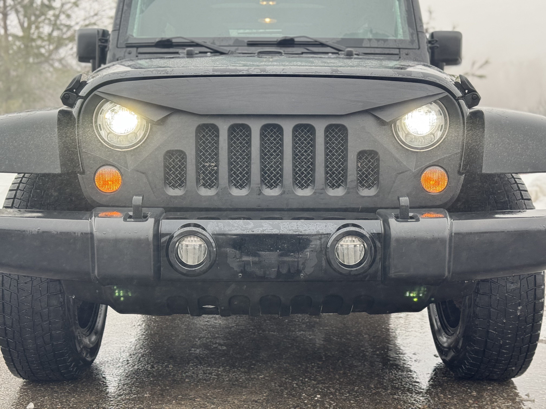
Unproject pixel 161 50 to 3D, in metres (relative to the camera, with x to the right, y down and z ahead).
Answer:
(-0.62, -0.85, 3.30)

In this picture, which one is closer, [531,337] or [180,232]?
[180,232]

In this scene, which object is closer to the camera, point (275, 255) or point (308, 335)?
point (275, 255)

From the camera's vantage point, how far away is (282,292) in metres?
2.30

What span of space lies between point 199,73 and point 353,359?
1684mm

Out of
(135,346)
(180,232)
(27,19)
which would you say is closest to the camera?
(180,232)

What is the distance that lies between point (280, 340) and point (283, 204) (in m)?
1.32

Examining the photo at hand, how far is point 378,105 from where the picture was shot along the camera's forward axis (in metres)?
2.35

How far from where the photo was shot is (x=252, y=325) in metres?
3.74

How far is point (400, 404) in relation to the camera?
2572 millimetres

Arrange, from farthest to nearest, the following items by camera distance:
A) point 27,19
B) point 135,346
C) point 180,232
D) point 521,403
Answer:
point 27,19, point 135,346, point 521,403, point 180,232

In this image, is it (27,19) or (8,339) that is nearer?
(8,339)

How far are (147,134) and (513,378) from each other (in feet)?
6.74

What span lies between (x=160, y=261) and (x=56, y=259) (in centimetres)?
39

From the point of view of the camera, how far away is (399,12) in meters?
3.54

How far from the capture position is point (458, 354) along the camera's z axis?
9.24 ft

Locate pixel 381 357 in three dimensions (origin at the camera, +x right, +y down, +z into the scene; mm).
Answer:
(574, 809, 3160)

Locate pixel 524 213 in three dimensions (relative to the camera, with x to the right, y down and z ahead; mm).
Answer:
(978, 36, 2322)

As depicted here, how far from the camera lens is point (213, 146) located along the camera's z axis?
238cm

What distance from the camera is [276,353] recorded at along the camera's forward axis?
126 inches

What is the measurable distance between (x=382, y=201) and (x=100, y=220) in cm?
109

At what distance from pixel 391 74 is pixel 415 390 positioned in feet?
4.67

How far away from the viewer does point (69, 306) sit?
2.71 metres
